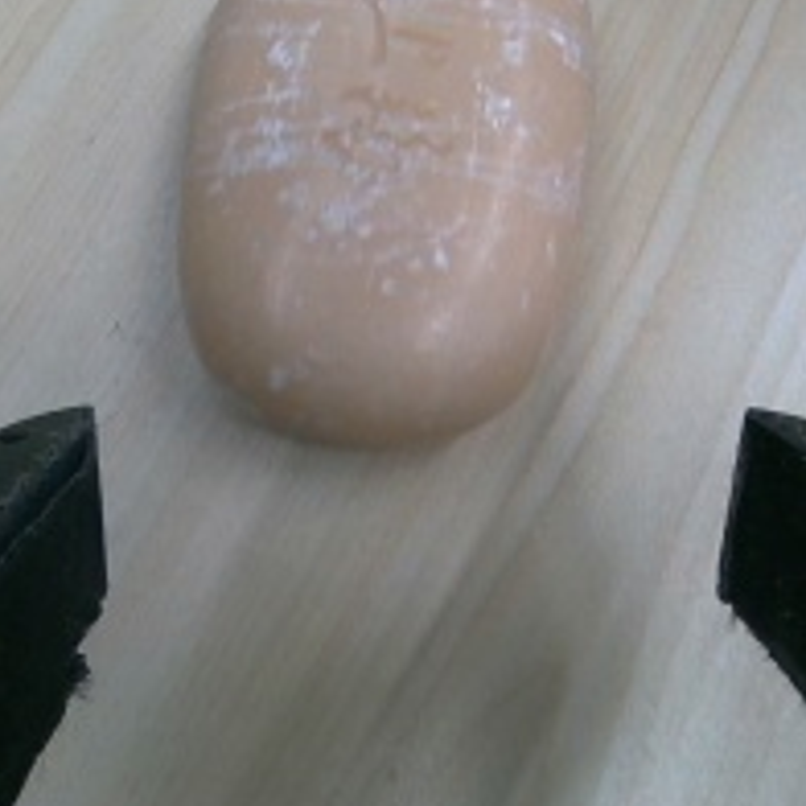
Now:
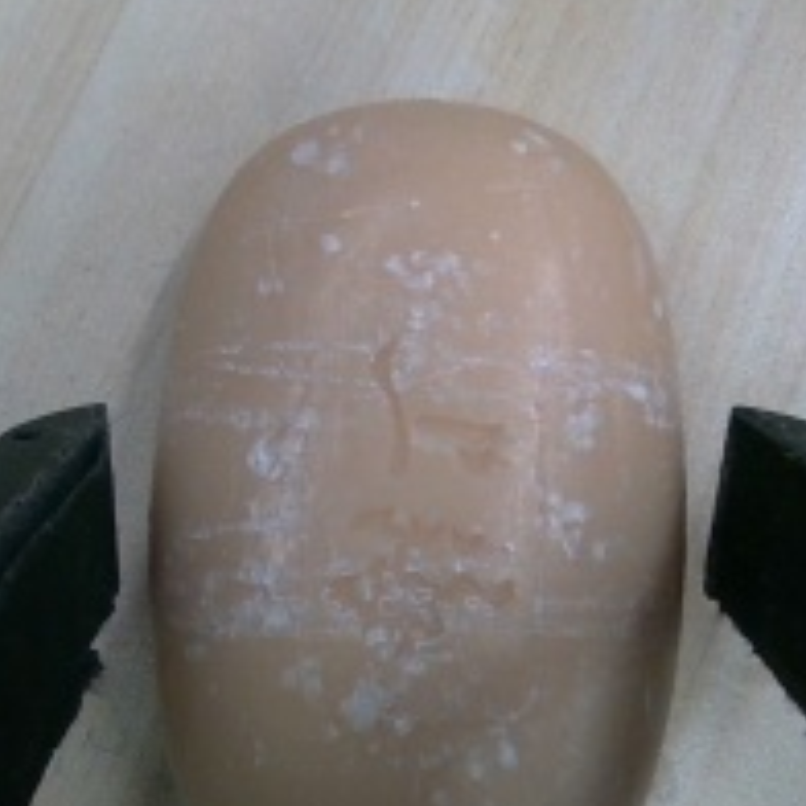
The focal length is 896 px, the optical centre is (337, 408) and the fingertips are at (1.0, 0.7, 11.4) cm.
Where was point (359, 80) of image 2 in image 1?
out of view
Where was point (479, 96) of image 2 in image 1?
out of view
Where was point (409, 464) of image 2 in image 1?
[386, 59]
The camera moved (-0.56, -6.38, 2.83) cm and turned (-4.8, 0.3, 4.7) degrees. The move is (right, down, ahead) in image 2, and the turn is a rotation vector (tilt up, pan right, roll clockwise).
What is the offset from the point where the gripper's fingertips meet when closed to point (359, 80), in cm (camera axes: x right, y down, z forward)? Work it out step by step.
Same point in image 1: out of view, so can't triangulate
Estimated depth ≈ 12.3 cm
Right of the camera = (x - centre x) × depth / focal length = (359 - 337) × 12.3 / 896 = 0.3 cm
Down from the camera = (y - centre y) × depth / focal length = (80 - 408) × 12.3 / 896 = -4.5 cm
From the fingertips = (right, down, depth) - fingertips = (0.3, -4.5, 12.3) - (1.0, 0.7, 11.4) = (-0.7, -5.2, 0.9) cm
Is that point where the fingertips would close? no
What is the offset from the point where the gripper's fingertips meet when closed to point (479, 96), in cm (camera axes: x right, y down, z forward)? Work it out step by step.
Same point in image 1: out of view, so can't triangulate
Estimated depth ≈ 12.2 cm
Right of the camera = (x - centre x) × depth / focal length = (479 - 337) × 12.2 / 896 = 1.9 cm
Down from the camera = (y - centre y) × depth / focal length = (96 - 408) × 12.2 / 896 = -4.2 cm
From the fingertips = (right, down, depth) - fingertips = (1.9, -4.2, 12.2) - (1.0, 0.7, 11.4) = (0.9, -4.9, 0.8) cm
Is that point where the fingertips would close? no
